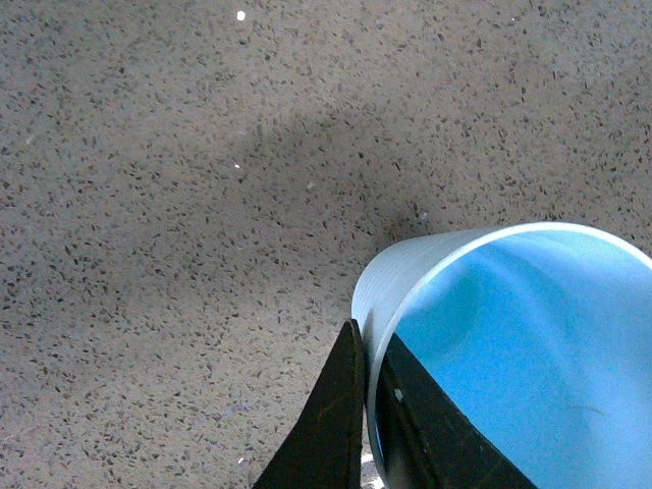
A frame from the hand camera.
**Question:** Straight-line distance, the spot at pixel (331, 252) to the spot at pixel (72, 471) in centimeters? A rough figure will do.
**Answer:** Approximately 14cm.

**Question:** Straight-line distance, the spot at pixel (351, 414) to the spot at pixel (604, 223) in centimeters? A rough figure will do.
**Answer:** Approximately 18cm.

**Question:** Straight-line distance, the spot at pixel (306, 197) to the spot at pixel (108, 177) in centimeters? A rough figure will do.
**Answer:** Approximately 9cm.

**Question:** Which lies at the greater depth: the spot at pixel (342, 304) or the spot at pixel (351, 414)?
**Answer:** The spot at pixel (342, 304).

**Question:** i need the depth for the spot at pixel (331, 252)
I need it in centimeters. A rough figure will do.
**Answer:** Approximately 18cm.

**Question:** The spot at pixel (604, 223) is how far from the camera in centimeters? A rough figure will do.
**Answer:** Approximately 19cm.

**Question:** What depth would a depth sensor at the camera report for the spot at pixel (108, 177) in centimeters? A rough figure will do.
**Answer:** Approximately 17cm.

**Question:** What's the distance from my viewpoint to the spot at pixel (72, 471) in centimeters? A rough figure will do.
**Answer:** Approximately 17cm.

